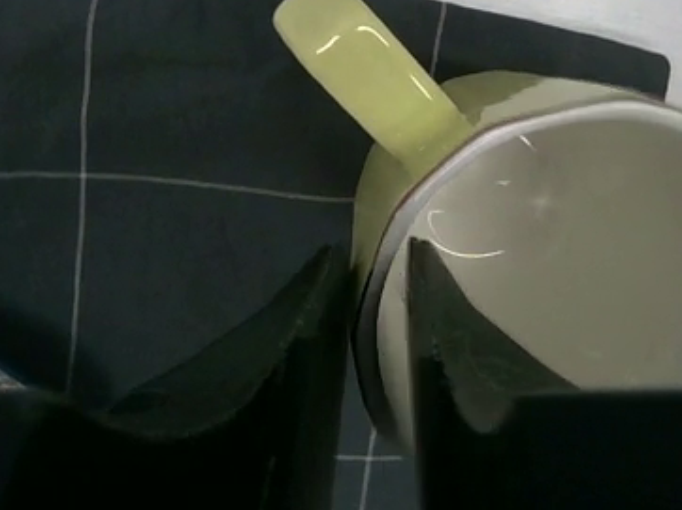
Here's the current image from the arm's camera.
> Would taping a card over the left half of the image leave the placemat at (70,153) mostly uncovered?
no
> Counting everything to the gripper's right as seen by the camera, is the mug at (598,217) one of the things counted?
yes
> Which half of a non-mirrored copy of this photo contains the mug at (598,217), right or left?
right
